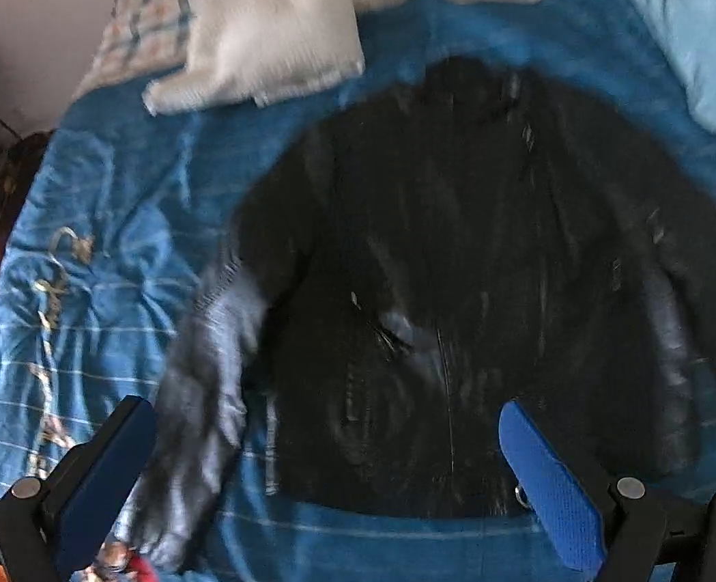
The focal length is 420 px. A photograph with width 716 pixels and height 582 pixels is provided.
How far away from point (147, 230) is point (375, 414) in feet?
1.286

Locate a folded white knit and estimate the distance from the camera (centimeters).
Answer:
[269,42], 51.6 centimeters

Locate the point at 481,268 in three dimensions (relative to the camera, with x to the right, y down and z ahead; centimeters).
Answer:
(12.2, -2.1, 39.7)

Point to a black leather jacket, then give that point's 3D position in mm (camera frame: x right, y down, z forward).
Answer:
[467, 281], at (106, -8, 395)

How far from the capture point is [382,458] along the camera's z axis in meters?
0.352

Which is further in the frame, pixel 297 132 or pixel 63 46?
pixel 63 46

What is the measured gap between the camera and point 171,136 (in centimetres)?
57.7

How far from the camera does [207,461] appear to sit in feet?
1.260

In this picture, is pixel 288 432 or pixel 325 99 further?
pixel 325 99

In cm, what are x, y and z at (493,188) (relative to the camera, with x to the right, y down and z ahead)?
(14.7, -10.8, 42.5)

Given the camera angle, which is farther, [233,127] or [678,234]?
[233,127]

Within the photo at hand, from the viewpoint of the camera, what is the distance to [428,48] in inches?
20.44

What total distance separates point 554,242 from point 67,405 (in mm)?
629

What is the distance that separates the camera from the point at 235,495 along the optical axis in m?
0.366

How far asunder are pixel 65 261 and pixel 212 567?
0.499 meters

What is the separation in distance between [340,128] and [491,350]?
32.1 centimetres

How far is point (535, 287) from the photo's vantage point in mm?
377

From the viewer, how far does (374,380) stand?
15.12 inches

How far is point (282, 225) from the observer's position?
438 mm

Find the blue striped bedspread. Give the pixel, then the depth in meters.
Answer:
(104, 289), 0.509 meters
